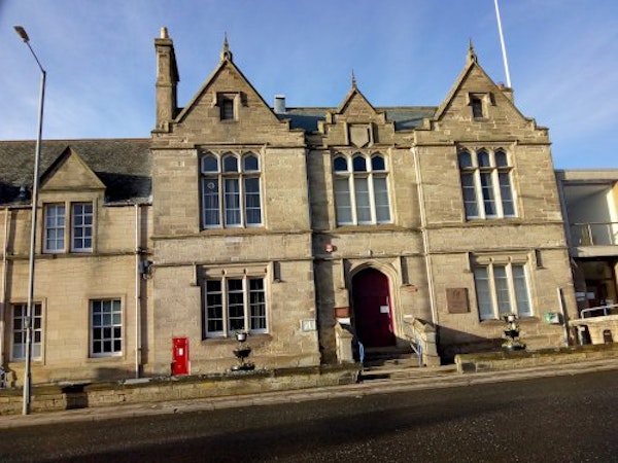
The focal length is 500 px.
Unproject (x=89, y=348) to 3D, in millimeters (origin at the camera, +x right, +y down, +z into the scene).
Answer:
(-7599, 4039, 17156)

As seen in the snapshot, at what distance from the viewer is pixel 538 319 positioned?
60.6 ft

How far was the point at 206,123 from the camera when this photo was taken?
60.3 ft

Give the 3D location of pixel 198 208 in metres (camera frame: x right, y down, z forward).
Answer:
(-3.95, -0.83, 17.70)

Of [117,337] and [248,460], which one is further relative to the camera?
[117,337]

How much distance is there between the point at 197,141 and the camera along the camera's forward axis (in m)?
18.2

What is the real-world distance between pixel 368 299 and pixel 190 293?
6426 mm

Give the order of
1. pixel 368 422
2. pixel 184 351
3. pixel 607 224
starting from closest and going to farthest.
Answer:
pixel 368 422
pixel 184 351
pixel 607 224

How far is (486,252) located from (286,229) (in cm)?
762

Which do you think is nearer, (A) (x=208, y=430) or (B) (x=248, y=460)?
(B) (x=248, y=460)

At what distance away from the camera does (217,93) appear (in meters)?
18.7

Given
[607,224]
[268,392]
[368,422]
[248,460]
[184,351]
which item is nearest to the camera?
[248,460]

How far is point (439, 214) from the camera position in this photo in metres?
18.7

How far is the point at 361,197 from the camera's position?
19094mm

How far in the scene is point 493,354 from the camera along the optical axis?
47.6 feet

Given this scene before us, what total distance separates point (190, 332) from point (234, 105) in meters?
8.55

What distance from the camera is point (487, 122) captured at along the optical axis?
20016mm

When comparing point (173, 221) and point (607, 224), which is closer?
point (173, 221)

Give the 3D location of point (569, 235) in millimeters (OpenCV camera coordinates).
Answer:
(10550, 146, 20141)

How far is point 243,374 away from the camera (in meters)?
13.2

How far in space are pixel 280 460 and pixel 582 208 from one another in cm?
2249

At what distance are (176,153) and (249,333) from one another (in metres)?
6.96

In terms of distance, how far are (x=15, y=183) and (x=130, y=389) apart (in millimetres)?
10983
